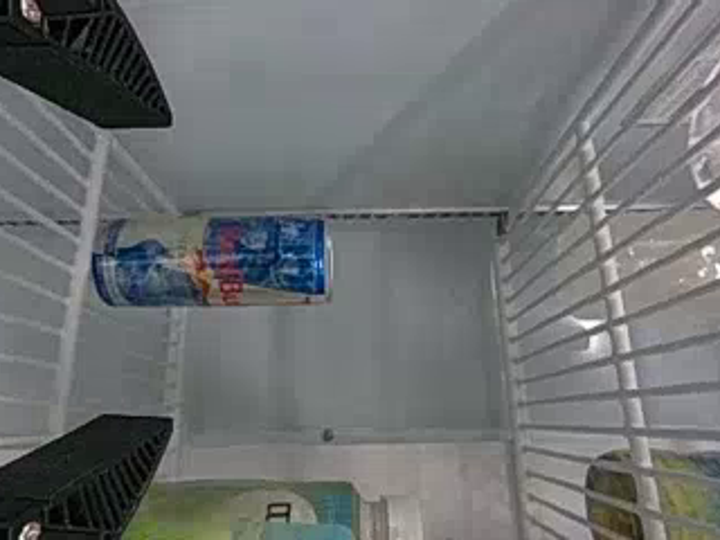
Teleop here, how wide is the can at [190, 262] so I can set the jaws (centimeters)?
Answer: 5.0
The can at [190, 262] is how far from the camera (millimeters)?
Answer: 267
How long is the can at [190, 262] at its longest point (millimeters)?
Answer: 131
